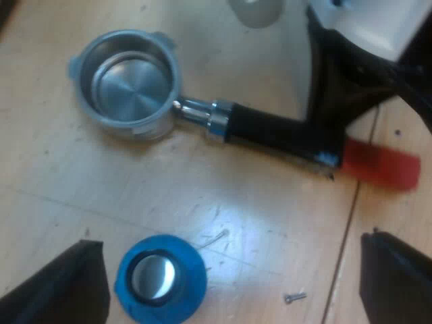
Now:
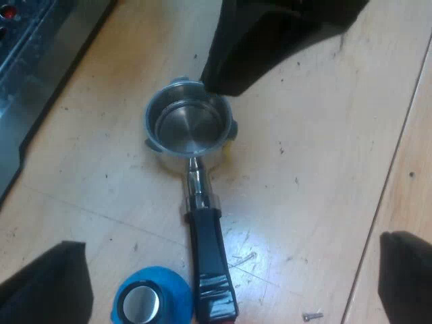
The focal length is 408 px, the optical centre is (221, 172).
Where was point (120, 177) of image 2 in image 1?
[64, 152]
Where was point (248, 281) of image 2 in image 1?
[221, 263]
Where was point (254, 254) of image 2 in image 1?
[226, 231]
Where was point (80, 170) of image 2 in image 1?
[15, 146]
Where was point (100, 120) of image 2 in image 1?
[36, 86]
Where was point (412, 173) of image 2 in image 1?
[398, 131]
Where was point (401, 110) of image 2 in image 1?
hidden
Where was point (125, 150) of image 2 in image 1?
[69, 120]
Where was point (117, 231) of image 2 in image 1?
[63, 215]
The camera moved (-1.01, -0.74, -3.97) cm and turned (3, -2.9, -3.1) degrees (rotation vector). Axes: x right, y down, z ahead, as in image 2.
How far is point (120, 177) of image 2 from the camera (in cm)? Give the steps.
In image 1: (64, 152)
Lens distortion: small
Without the rotation = (64, 152) rotated by (-3, 2.9, 3.1) degrees = (88, 166)
Parallax in x = 88 - 120 = -32 px
Pixels from centre = 88 - 221 = -133 px
Depth = (focal length * move right - pixels from centre * move ahead) / parallax = (408 * (-1.01) - (-133) * (-3.97)) / (-32) = (-412.08 - 528.01) / (-32) = -940.09 / (-32) = 29.4 cm
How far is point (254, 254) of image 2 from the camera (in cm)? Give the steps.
In image 1: (226, 231)
Lens distortion: small
Without the rotation = (226, 231) rotated by (-3, 2.9, 3.1) degrees = (243, 254)
Parallax in x = 243 - 254 = -11 px
Pixels from centre = 243 - 221 = 22 px
Depth = (focal length * move right - pixels from centre * move ahead) / parallax = (408 * (-1.01) - 22 * (-3.97)) / (-11) = (-412.08 - (-87.34)) / (-11) = -324.74 / (-11) = 29.5 cm
